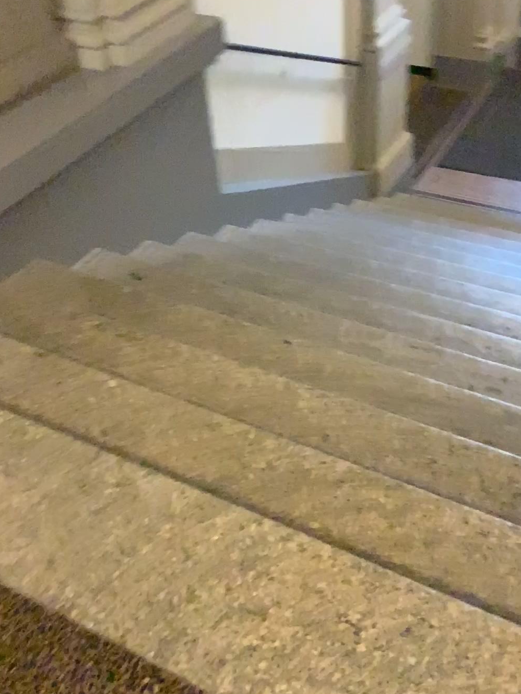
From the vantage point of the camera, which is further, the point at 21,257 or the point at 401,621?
the point at 21,257

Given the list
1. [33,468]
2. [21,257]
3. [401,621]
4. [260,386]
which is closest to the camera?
[401,621]

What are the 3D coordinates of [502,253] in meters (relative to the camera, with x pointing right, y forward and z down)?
(1.38, 4.73, -0.53)

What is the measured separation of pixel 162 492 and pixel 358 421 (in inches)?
28.7

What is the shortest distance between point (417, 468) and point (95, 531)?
82cm

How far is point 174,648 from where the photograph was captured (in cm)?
146

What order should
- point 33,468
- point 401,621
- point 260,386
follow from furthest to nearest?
point 260,386
point 33,468
point 401,621

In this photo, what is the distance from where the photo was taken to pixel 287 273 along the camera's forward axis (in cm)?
374

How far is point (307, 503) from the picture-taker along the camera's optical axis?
1.86 m

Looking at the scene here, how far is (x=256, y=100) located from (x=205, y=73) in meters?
0.46

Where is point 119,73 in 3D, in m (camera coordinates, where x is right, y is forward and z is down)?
(-0.59, 3.44, -1.14)

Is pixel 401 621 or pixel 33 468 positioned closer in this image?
pixel 401 621

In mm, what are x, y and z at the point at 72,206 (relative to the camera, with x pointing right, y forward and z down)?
(-764, 3364, -571)

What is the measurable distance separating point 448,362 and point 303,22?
2666 mm

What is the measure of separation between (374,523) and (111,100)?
84.0 inches

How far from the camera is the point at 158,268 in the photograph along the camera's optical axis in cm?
354

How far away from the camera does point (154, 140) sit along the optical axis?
3734 mm

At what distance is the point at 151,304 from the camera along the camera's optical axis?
302 centimetres

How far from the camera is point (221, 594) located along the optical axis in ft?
5.04

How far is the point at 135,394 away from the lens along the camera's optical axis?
2255 mm

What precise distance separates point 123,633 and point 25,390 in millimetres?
892

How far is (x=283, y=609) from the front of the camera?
1501 mm
